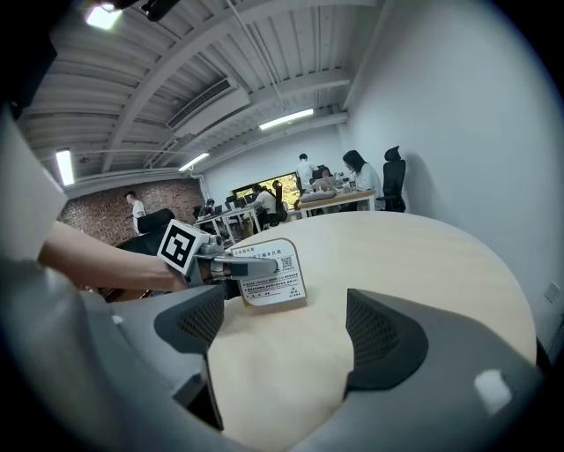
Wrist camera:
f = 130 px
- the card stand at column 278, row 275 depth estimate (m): 0.23
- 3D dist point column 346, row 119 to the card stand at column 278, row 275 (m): 3.92
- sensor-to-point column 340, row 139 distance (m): 3.10
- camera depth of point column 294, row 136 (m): 3.59
